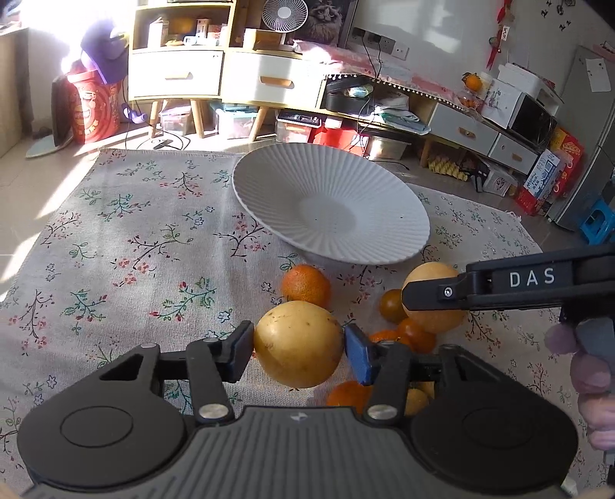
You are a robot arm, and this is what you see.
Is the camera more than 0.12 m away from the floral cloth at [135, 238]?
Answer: Yes
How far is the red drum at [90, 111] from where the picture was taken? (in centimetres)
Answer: Roughly 84.5 cm.
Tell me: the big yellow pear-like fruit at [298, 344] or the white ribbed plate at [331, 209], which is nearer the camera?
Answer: Should be the big yellow pear-like fruit.
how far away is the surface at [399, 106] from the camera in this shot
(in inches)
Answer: I'd say 42.9 in.
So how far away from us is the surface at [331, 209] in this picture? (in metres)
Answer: Estimated at 0.318 m.
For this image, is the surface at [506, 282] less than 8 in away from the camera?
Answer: Yes
